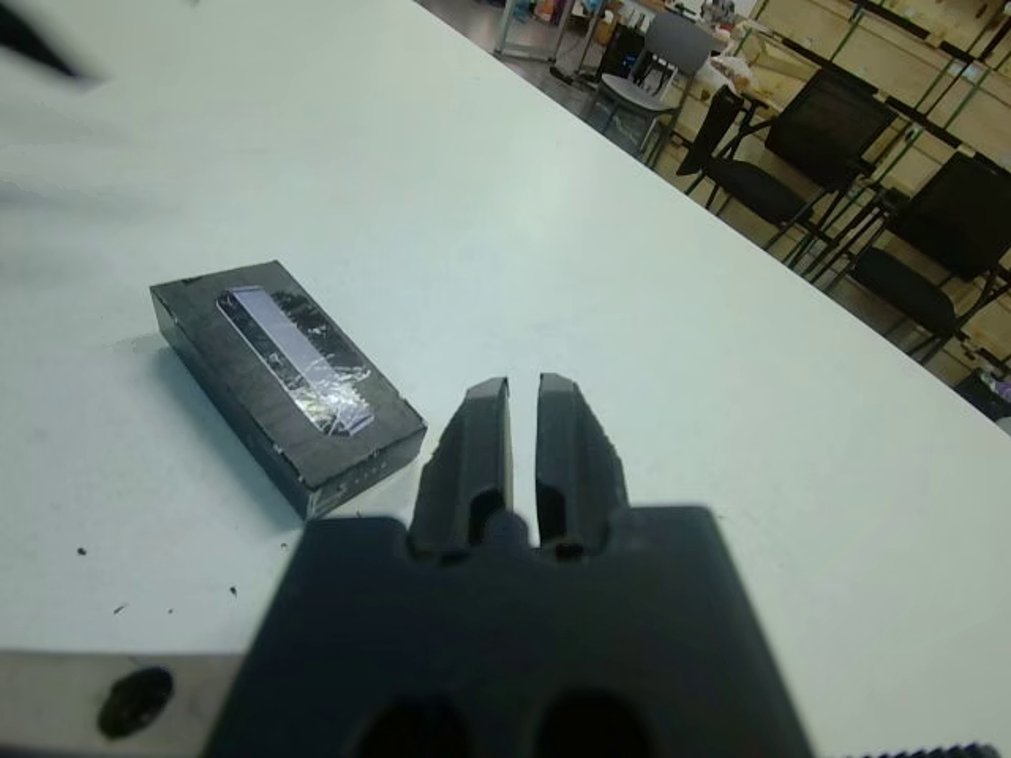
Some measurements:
Does the box at pixel column 327, row 427 surpass 8 centimetres in width?
Answer:
no
I'm curious how long the box at pixel column 327, row 427 is. (Unit: cm) Roughly is fine. Just the number.
Answer:
12
